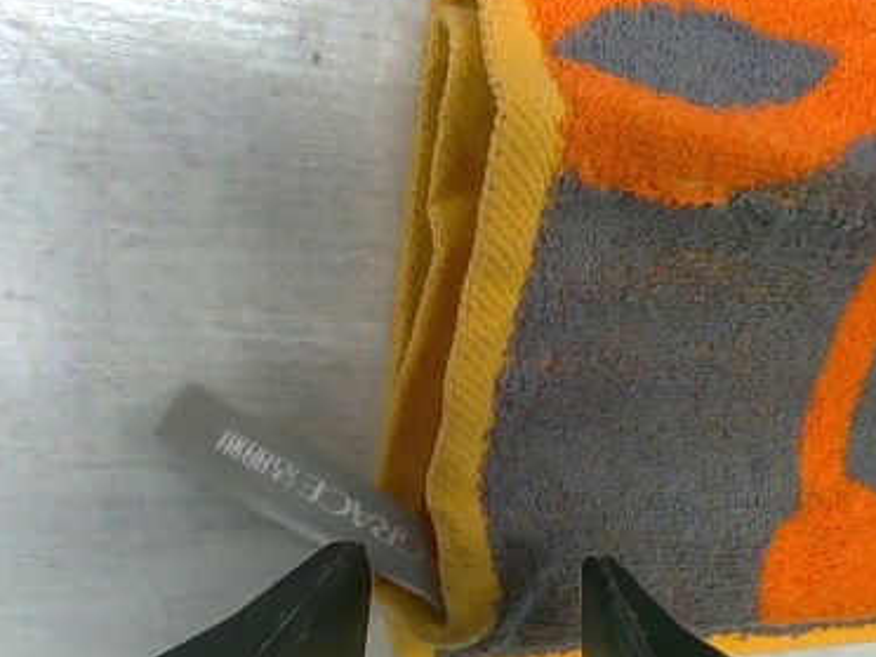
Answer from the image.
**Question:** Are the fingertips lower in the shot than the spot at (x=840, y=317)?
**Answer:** yep

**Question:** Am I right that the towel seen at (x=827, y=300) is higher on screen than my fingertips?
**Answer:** yep

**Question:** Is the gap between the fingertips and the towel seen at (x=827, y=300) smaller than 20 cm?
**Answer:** yep

